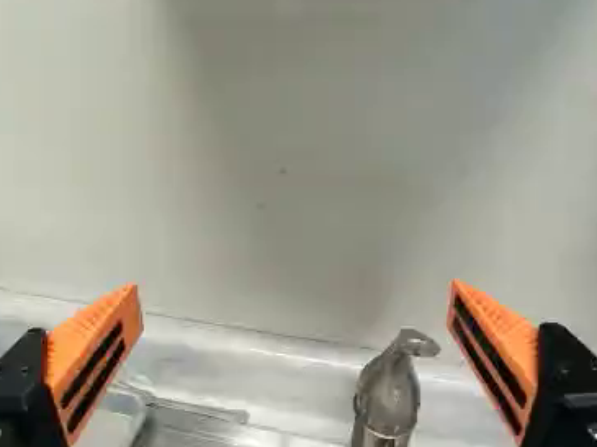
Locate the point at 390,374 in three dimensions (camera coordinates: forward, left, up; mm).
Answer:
(279, -63, -104)

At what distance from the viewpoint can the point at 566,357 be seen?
4.78 inches

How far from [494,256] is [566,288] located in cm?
7.2

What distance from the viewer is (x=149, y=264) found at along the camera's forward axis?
421 mm

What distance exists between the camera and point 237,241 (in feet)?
1.252

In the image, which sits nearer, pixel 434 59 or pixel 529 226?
pixel 434 59

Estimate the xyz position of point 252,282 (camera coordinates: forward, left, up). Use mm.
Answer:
(409, 48, -61)

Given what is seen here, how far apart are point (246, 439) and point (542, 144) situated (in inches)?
16.24

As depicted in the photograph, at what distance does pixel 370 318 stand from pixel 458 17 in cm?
28.2

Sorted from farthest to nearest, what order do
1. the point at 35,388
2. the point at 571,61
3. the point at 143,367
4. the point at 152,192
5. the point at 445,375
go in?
the point at 143,367 → the point at 445,375 → the point at 152,192 → the point at 571,61 → the point at 35,388

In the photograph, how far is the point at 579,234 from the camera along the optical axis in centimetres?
31.7

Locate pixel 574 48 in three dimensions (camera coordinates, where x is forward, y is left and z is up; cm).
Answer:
(24.4, -17.5, 11.1)

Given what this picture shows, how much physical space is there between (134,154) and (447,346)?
1.173 ft

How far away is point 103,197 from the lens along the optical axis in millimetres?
381

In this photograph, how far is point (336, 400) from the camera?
1.455 feet

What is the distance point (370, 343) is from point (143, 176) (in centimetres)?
28.8

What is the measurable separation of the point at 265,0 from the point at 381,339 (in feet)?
1.107

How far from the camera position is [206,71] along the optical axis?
0.959ft

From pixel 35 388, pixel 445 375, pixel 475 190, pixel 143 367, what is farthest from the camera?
pixel 143 367

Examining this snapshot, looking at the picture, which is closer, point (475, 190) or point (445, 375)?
point (475, 190)

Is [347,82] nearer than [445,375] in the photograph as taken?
Yes

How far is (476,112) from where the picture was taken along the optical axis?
0.909 ft

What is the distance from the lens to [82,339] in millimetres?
136
